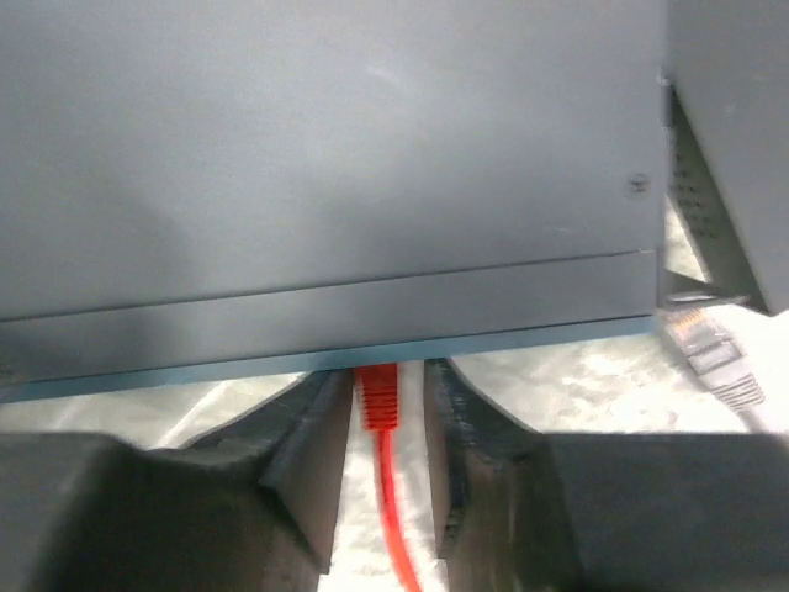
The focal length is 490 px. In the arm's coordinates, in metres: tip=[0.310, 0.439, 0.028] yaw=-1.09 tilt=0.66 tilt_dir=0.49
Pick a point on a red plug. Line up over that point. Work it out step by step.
Red plug: at (376, 381)
Going straight down, the gripper lands at: (386, 353)
Gap right in the image ≈ -0.002 m
Gap up in the image ≈ -0.006 m
Image right, in the arm's axes = (cos(yaw), sin(yaw)) = (cos(-1.09), sin(-1.09)) = (0.462, -0.887)
Image up, in the arm's axes = (-sin(yaw), cos(yaw)) = (0.887, 0.462)
Move = gap right · image right + gap up · image up = -0.002 · (0.462, -0.887) + (-0.006) · (0.887, 0.462) = (-0.006, -0.001) m
Goal = tip + move = (0.310, 0.439) + (-0.006, -0.001) = (0.304, 0.438) m
Distance to move = √((-0.006)² + (-0.001)²) = 0.006 m
Lined up before the move (within 0.02 m)? 0.006 < 0.02, so yes
